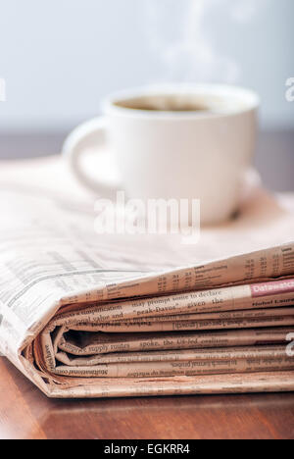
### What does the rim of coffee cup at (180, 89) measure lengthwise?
86 millimeters

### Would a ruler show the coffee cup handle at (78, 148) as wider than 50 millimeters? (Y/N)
N

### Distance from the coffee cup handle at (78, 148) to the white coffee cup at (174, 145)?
71 millimeters

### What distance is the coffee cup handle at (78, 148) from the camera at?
505 millimeters

